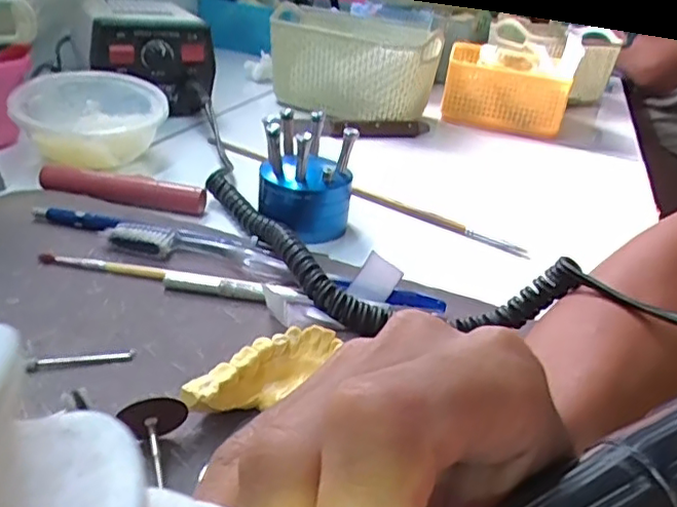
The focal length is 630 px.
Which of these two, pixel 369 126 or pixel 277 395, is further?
pixel 369 126

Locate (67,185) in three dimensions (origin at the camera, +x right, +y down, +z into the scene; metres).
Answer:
(-0.174, -0.044, 0.408)

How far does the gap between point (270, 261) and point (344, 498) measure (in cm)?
24.9

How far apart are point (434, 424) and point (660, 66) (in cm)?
110.5

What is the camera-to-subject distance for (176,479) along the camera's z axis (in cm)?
22.3

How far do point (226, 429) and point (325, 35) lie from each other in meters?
0.451

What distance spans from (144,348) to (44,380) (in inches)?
1.61

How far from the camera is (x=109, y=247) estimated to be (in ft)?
1.147

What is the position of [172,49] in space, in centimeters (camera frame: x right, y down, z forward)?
(-14.2, -17.5, 54.3)

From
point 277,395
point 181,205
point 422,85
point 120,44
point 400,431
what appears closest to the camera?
point 400,431

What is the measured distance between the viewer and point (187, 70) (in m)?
0.563

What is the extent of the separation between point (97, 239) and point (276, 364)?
155mm

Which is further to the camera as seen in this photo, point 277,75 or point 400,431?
point 277,75

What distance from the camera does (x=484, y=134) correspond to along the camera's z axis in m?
0.619

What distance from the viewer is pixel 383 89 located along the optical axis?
611 mm

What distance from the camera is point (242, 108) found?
2.533 ft

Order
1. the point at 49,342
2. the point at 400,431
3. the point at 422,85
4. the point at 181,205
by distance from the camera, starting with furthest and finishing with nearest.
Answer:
1. the point at 422,85
2. the point at 181,205
3. the point at 49,342
4. the point at 400,431

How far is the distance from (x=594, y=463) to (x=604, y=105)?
808 mm

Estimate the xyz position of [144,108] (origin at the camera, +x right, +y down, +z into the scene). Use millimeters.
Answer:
(-140, -105, 460)

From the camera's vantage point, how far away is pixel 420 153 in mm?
581

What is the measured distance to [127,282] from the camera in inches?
12.80

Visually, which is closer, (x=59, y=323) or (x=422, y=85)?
(x=59, y=323)

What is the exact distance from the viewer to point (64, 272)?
0.327m
